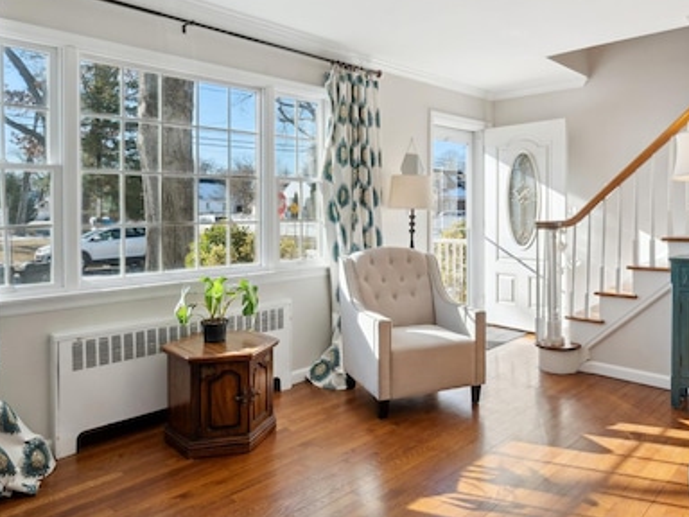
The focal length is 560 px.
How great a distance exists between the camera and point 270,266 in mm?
3899

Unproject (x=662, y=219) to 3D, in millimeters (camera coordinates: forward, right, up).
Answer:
(4521, 2675, 326)

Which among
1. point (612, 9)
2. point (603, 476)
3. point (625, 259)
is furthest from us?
point (625, 259)

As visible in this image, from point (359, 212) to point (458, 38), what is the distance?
4.79 ft

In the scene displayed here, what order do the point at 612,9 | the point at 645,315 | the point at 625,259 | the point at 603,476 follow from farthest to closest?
1. the point at 625,259
2. the point at 645,315
3. the point at 612,9
4. the point at 603,476

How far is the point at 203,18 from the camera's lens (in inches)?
134

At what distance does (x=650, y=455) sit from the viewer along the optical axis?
2.82 metres

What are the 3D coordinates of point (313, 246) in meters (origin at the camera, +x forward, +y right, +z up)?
(4.24, -0.22, 0.10)

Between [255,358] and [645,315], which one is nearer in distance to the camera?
[255,358]

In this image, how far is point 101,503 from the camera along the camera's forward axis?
2549mm

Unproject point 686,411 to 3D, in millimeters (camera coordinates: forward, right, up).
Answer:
(3374, 2089, -929)

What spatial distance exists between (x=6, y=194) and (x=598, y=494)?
3.11 meters

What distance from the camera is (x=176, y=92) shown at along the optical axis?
342 cm

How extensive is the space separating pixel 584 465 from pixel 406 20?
276 centimetres

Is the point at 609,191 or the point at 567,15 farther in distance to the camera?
the point at 609,191

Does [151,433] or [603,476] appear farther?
[151,433]

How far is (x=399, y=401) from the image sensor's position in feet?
12.2

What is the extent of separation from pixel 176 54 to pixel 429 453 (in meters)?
2.66

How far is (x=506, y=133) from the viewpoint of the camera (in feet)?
17.7

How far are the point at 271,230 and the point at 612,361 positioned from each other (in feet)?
8.69

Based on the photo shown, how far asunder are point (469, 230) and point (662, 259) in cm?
198

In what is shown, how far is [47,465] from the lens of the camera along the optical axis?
9.16 ft

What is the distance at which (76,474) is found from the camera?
111 inches
